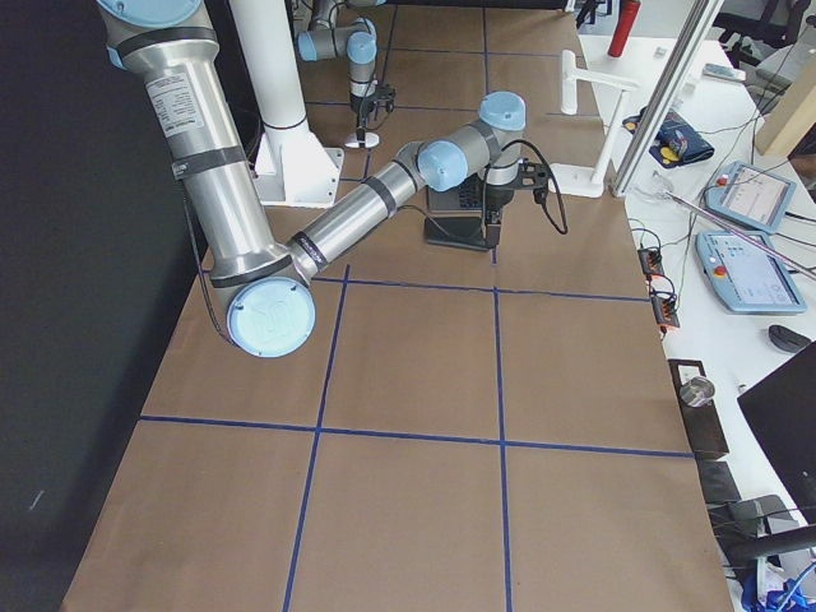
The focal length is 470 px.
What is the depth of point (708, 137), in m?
1.762
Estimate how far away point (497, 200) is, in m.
0.909
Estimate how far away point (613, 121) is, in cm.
129.0
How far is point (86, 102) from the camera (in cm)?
89.9
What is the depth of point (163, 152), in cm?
58.9
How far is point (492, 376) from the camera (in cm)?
109.3
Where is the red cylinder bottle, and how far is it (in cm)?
(626, 21), 200.9 cm
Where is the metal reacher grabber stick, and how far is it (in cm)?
(659, 186), 161.8 cm
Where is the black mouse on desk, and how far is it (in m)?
(787, 339), 1.249 m
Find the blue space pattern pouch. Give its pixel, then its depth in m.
(676, 143), 1.715 m
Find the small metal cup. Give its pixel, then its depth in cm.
(698, 390), 108.2 cm
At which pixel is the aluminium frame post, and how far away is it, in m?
(698, 21), 1.021 m
